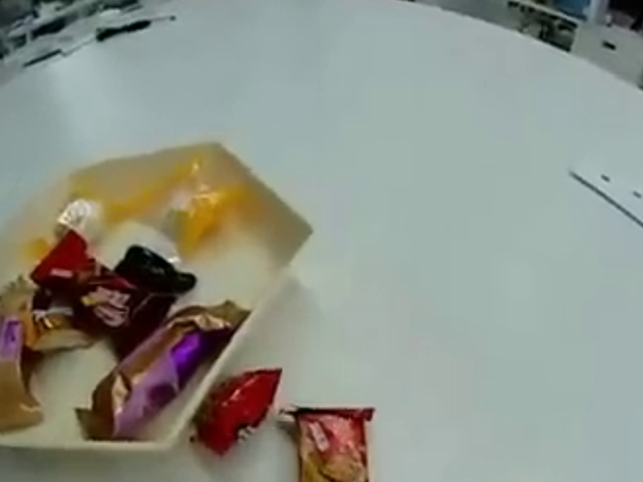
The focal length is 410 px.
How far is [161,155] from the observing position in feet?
0.84

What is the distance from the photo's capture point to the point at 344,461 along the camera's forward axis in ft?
0.42

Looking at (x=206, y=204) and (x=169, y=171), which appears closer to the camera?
(x=206, y=204)

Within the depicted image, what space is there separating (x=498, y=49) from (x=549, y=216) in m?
0.52

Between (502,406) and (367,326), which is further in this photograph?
(367,326)

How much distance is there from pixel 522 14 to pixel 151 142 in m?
2.91

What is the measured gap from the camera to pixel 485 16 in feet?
7.72

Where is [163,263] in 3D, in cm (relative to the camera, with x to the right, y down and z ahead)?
(-8.1, 0.9, 20.4)

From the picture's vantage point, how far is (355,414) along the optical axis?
0.469 ft

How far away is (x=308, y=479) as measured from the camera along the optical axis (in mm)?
124

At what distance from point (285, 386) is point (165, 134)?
0.28 m

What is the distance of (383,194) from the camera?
270mm

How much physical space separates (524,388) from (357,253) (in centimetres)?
11.3

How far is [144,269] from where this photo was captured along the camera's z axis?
0.20 metres

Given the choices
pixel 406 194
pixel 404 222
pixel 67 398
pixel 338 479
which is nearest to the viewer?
pixel 338 479

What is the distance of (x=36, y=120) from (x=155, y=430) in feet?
1.73

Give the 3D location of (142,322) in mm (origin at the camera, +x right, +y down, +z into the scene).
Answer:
(-81, 33, 172)

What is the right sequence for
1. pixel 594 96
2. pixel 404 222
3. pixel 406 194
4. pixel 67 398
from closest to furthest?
pixel 67 398, pixel 404 222, pixel 406 194, pixel 594 96

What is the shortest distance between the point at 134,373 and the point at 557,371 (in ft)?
0.62

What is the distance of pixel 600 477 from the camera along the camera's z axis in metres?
0.13

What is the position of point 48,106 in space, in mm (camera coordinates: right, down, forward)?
(-399, -225, 499)

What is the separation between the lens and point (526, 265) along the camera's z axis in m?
0.22
